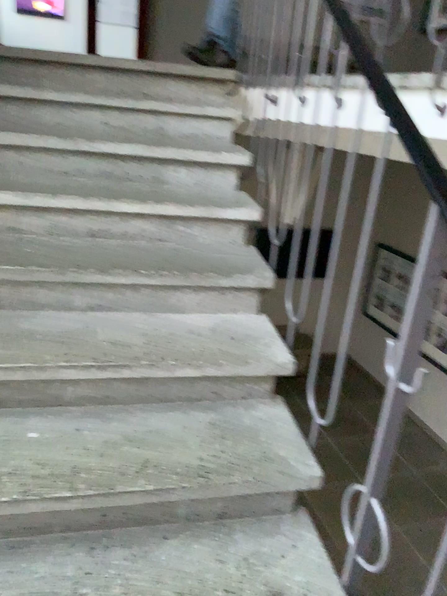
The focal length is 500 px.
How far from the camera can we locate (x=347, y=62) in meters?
2.20

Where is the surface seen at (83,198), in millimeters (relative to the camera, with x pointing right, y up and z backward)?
(-527, 355, -1886)

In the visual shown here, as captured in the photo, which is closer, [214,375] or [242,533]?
[242,533]

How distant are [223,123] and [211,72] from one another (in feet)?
1.21

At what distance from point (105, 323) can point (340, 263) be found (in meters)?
0.74

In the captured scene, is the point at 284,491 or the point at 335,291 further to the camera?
the point at 335,291

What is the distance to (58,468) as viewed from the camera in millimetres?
1180

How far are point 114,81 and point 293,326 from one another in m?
1.68

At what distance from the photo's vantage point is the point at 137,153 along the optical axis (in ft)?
6.65

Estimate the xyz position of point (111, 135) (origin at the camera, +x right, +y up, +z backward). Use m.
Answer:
(-0.50, 0.70, -2.22)

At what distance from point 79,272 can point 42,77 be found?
1.35 meters

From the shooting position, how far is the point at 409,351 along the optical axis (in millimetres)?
965

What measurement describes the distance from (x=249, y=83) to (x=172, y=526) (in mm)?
1847

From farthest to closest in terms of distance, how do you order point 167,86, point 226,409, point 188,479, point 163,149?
point 167,86, point 163,149, point 226,409, point 188,479

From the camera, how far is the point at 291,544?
4.14ft

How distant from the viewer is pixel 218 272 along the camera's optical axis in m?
1.71

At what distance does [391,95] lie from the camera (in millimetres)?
1780

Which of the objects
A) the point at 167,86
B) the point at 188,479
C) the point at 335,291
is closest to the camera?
the point at 188,479

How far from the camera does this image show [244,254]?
1.83m

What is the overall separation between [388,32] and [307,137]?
2.69ft

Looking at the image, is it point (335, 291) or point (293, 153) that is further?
point (293, 153)

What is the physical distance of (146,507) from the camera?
4.10ft

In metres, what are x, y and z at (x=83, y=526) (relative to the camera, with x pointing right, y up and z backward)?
(-0.34, -0.58, -1.22)
